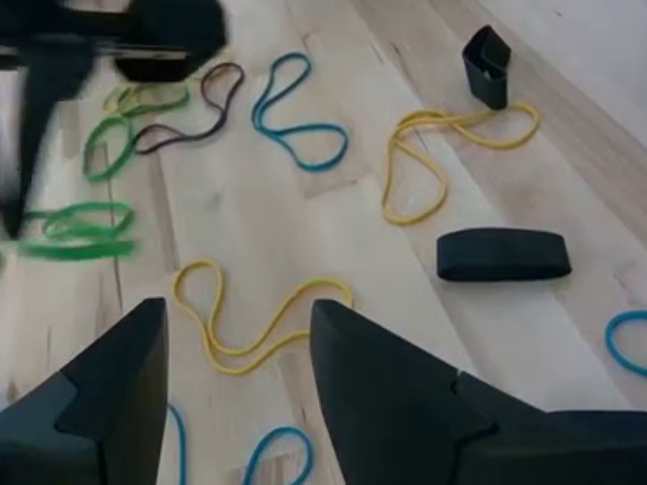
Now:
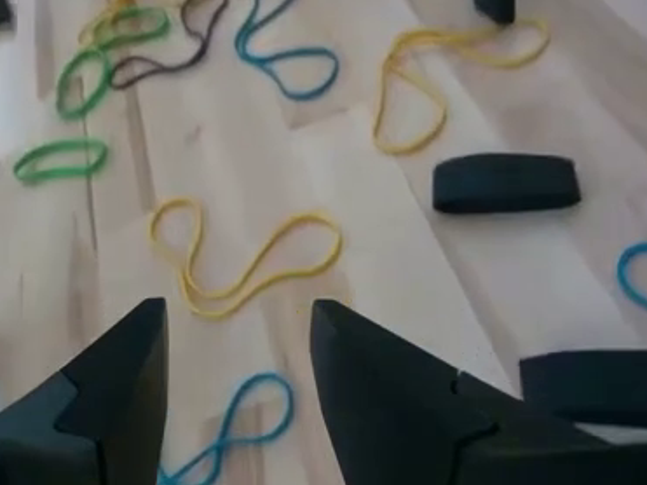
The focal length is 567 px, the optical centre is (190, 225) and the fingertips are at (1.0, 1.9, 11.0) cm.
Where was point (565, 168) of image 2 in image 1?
[557, 242]
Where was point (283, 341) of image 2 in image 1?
[301, 397]
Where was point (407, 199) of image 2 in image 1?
[414, 267]
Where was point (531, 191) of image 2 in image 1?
[526, 262]
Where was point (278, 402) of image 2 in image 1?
[297, 455]
